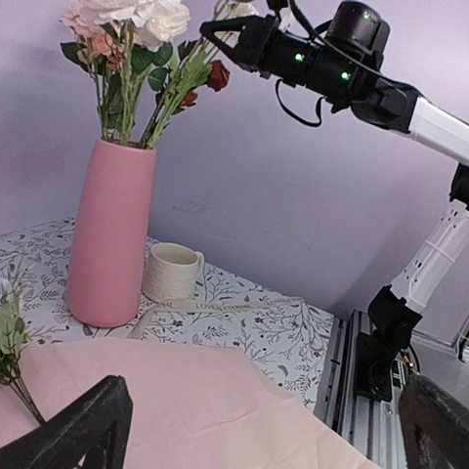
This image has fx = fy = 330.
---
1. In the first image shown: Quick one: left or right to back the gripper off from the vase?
right
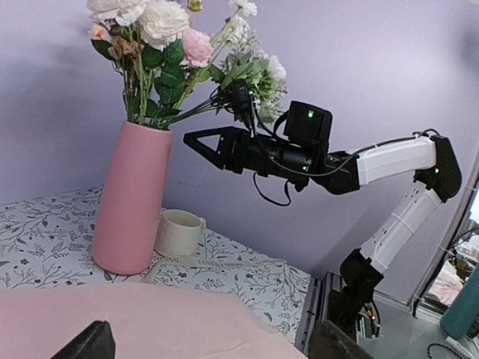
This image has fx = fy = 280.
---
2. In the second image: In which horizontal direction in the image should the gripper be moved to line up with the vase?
left
